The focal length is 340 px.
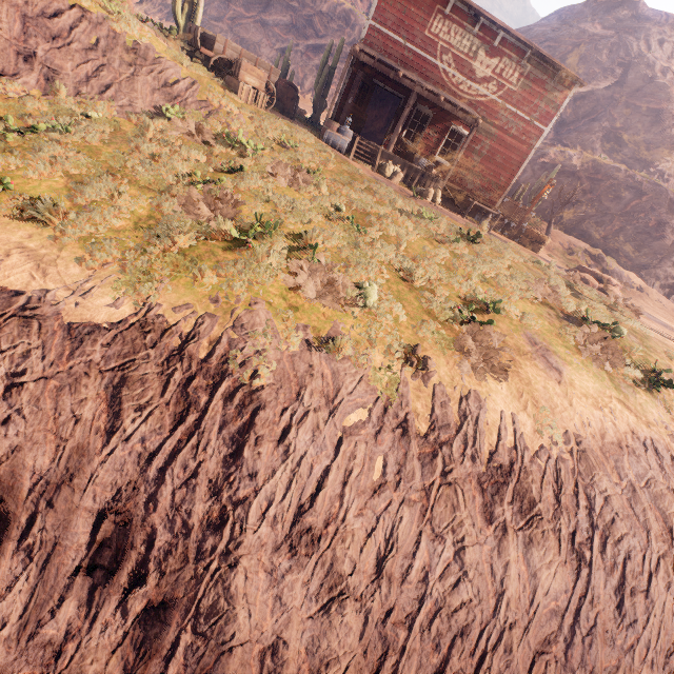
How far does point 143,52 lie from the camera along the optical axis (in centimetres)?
1046

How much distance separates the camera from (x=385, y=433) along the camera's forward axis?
17.8ft

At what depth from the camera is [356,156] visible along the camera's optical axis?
15.8 metres

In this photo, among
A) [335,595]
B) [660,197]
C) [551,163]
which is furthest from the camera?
[551,163]

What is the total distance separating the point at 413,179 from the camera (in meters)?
16.5

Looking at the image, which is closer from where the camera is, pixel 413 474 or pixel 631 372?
pixel 413 474

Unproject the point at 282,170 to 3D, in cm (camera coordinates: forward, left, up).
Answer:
(964, 155, 478)

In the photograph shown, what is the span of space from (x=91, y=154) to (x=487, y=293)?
10167 mm

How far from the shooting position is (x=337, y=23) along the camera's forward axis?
128 feet

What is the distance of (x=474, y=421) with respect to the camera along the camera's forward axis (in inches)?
233

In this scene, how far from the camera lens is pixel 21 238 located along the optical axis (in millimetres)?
5500

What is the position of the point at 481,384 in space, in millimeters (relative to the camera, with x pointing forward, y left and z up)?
(6469, -2780, -920)

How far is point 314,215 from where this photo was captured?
29.3 feet

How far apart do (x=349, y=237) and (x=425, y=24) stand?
13226mm

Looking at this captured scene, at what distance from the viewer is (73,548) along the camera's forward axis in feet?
15.3

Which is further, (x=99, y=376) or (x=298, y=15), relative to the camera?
(x=298, y=15)

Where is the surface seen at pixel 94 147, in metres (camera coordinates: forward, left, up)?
(7.93, 5.71, 4.45)

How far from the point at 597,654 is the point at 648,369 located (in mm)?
6925

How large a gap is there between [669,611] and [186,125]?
1519 cm

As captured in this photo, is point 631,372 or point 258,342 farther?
point 631,372

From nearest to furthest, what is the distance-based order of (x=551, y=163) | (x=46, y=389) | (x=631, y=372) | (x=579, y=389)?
(x=46, y=389) → (x=579, y=389) → (x=631, y=372) → (x=551, y=163)

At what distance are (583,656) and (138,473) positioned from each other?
24.1ft

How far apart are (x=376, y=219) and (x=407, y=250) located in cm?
154
